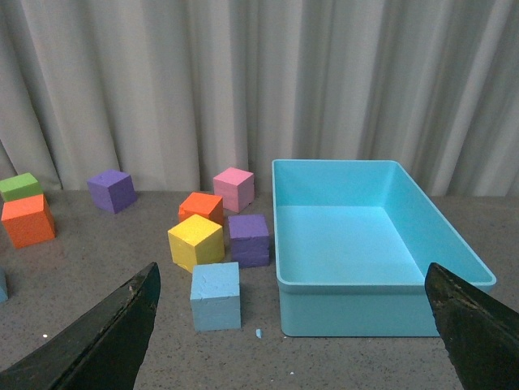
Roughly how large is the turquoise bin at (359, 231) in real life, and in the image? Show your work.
Actual size ≈ 27.8 cm
Edge pixels: (276, 248), (470, 248)
Size in pixels = 470 - 276 = 194 px
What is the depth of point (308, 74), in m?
0.635
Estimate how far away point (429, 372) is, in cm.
35.9
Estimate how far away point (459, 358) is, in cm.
8.5
